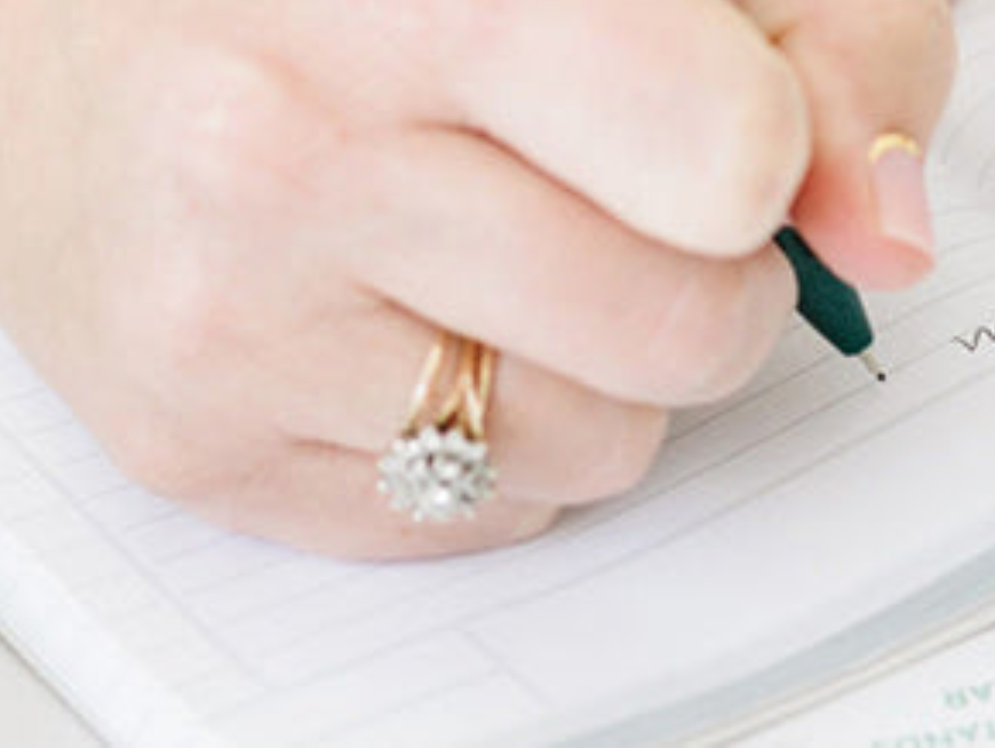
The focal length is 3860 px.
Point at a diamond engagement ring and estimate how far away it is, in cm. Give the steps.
Position in the image: (444, 437)
Edge pixels: (423, 523), (468, 337)
Apparent size = sqrt((468 - 423)**2 + (523 - 337)**2) = 191 px
Real size ~ 1.9 cm
Depth = focal length * real size / apparent size = 3860 * 1.9 / 191 = 38.4 cm
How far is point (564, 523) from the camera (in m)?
0.414
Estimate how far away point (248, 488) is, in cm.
40.5
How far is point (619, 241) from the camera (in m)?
0.383
